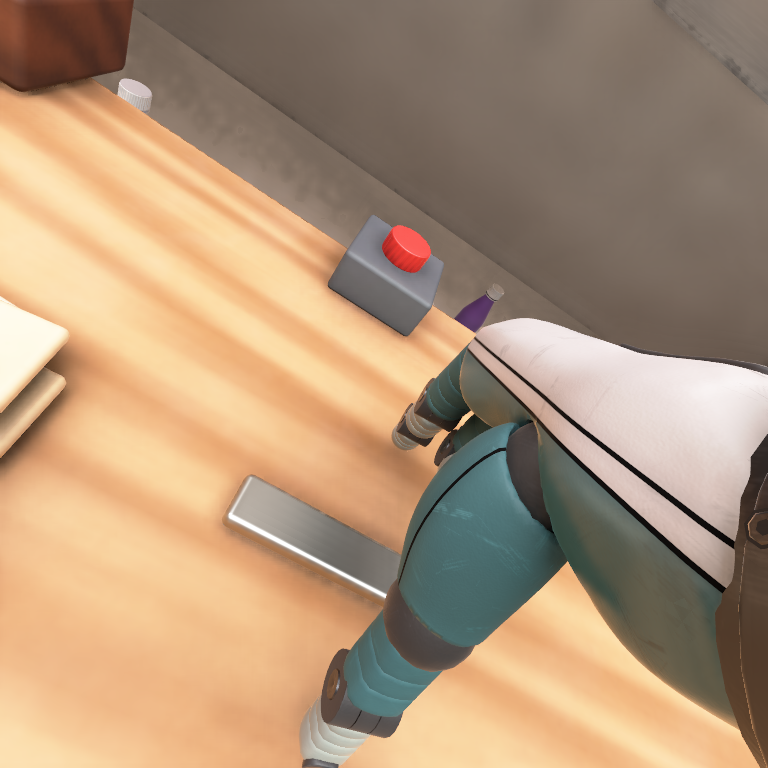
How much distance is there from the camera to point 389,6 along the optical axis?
3.392 ft

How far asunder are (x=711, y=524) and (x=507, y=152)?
1284 millimetres

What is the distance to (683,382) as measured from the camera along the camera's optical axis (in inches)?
2.60

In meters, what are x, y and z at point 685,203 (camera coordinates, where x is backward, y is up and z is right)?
(-1.144, 0.438, 0.731)

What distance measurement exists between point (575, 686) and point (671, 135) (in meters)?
1.238

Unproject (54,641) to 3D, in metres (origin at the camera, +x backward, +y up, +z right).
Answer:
(-0.130, -0.071, -0.091)

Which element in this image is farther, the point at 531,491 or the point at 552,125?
the point at 552,125

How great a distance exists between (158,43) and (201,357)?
121.8cm

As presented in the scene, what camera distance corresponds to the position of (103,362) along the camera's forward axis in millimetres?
186

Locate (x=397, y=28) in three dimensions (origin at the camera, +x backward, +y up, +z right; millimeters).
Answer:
(-1056, 796, 30)

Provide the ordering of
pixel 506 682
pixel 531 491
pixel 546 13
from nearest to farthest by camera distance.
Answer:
pixel 531 491 → pixel 506 682 → pixel 546 13

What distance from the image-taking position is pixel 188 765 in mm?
129

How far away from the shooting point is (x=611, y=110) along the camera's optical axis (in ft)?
3.480

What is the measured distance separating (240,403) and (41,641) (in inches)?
4.10

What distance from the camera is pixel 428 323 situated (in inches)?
12.68

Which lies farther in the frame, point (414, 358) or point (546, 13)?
point (546, 13)

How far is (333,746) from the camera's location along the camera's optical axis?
0.123 meters

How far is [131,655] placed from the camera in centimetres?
13.7

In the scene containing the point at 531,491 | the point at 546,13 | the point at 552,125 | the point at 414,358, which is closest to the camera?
the point at 531,491

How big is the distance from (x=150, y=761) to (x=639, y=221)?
1380 mm

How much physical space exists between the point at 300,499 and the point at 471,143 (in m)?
1.200

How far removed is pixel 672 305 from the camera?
131.1 cm

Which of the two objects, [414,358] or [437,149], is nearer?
[414,358]
